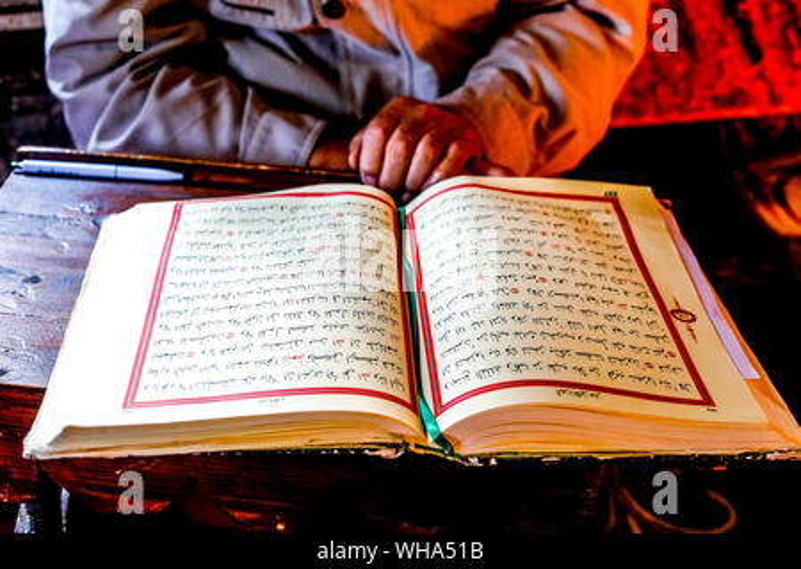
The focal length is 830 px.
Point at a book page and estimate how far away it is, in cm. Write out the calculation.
Pixel: (242, 310)
Opposite edges: (68, 338), (399, 288)
Size in pixels = √((399 − 68)² + (338 − 288)²) = 335 px
Real size ≈ 19.5 cm
Distance from the camera = focal length × real size ÷ size in pixels = 830 × 19.5 ÷ 335 = 48.3 cm
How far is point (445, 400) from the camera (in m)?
0.448
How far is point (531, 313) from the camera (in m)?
0.479
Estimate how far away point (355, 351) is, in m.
0.459
